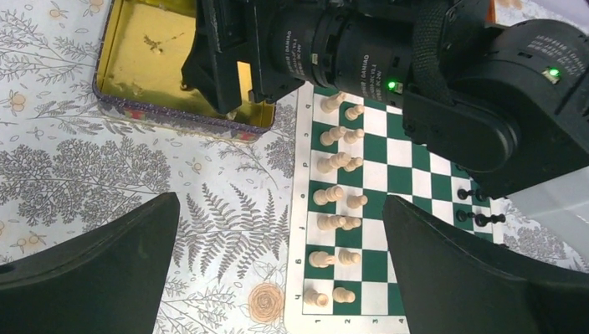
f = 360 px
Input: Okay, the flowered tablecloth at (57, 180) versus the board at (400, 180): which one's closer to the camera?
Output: For the flowered tablecloth at (57, 180) versus the board at (400, 180), closer to the camera is the flowered tablecloth.
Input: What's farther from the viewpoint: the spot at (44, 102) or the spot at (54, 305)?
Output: Looking at the spot at (44, 102) and the spot at (54, 305), the one further back is the spot at (44, 102).
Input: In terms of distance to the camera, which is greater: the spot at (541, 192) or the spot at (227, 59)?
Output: Of the spot at (541, 192) and the spot at (227, 59), the more remote from the camera is the spot at (227, 59).
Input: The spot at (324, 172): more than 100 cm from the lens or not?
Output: no
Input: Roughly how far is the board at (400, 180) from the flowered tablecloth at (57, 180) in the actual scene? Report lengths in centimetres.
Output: The straight-line distance between the board at (400, 180) and the flowered tablecloth at (57, 180) is 38.9 cm.
